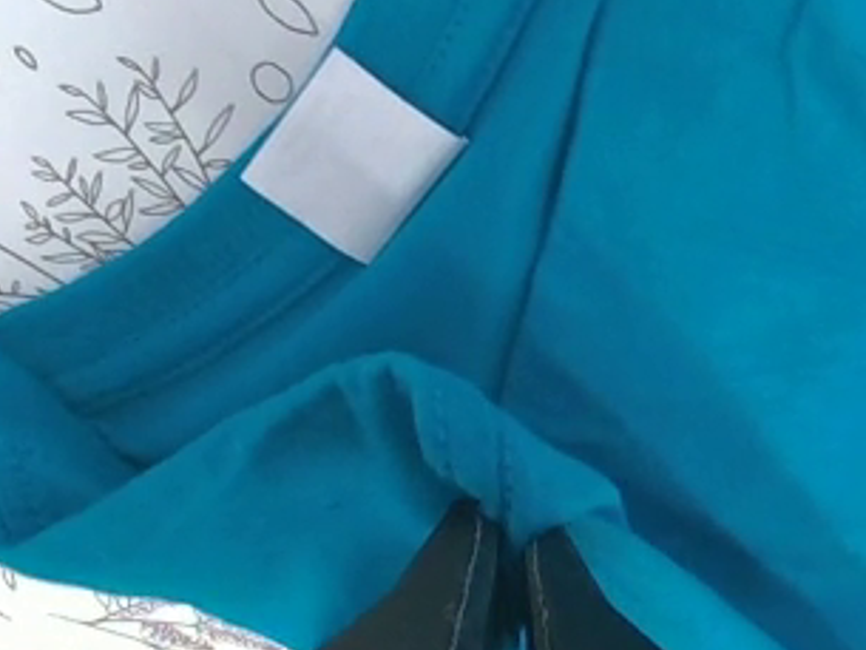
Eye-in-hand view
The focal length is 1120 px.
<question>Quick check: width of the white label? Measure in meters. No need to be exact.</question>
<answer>0.02 m.</answer>
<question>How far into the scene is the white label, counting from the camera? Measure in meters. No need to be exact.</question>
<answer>0.16 m.</answer>
